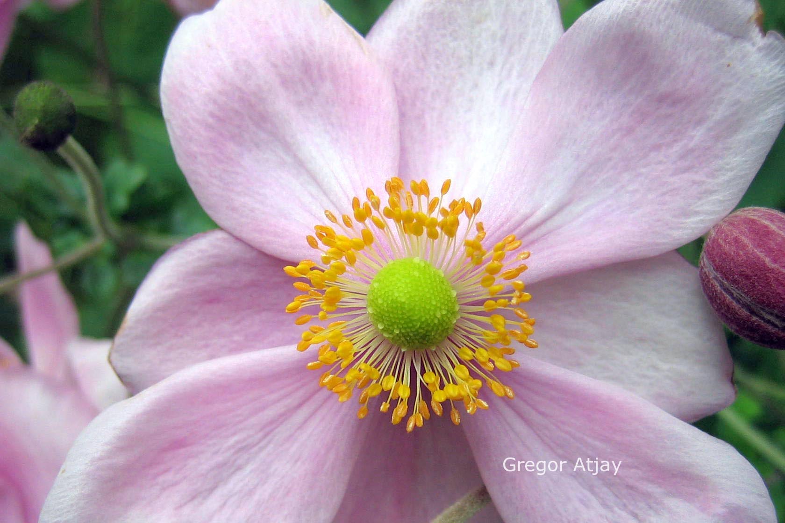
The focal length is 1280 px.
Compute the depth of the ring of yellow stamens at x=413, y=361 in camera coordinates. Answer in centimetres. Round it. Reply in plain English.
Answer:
The ring of yellow stamens at x=413, y=361 lies at roughly 11 centimetres from the camera.
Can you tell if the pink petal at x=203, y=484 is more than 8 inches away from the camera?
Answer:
No
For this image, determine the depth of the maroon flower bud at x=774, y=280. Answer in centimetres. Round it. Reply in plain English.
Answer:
The estimated depth of the maroon flower bud at x=774, y=280 from the camera is 10 centimetres.
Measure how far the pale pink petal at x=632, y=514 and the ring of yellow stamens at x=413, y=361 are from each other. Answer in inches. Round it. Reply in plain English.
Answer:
Taking depth into account, the pale pink petal at x=632, y=514 and the ring of yellow stamens at x=413, y=361 are 1 inch apart.
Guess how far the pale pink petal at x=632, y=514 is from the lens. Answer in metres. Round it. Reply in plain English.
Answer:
The camera sees the pale pink petal at x=632, y=514 at a depth of 0.10 metres.
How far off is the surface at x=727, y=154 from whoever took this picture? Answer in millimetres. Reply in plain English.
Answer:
The surface at x=727, y=154 is at a depth of 103 millimetres.
